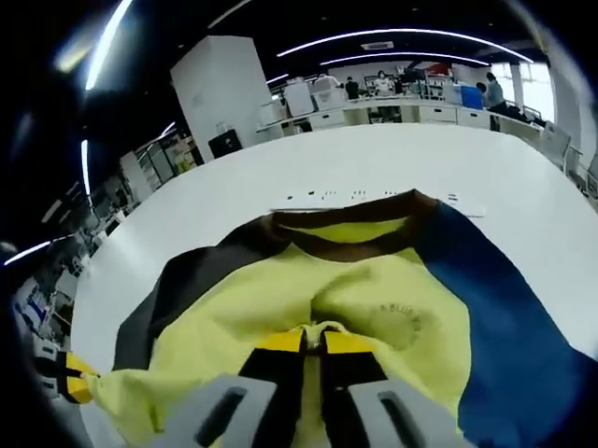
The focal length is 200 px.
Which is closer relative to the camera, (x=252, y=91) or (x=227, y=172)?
(x=227, y=172)

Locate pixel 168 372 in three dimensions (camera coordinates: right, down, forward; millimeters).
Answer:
(-124, 118, 109)

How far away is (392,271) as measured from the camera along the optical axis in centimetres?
12.3

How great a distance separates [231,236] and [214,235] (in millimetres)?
70

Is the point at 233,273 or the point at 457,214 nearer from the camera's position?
the point at 457,214

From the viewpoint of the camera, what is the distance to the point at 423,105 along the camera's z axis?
50.67 inches

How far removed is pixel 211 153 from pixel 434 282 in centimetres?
297.6

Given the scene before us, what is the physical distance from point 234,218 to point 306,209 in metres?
0.13

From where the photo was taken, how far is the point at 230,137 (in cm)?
203.5

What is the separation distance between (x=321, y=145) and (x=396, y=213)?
0.46 m

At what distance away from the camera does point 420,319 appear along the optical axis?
0.10m

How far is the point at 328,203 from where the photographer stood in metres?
0.26

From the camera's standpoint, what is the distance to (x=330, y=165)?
1.214 ft

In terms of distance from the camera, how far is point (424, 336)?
87mm

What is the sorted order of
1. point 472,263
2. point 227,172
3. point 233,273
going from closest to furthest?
point 472,263, point 233,273, point 227,172

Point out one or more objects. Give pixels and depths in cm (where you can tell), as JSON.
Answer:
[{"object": "brown collar", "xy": [346, 224], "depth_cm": 16.8}, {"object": "garment", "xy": [374, 289], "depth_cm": 11.7}, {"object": "blue sleeve", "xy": [495, 317]}]

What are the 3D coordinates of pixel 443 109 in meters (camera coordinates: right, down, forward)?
(1.243, -1.206, 1.213)

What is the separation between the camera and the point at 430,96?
3.08 meters
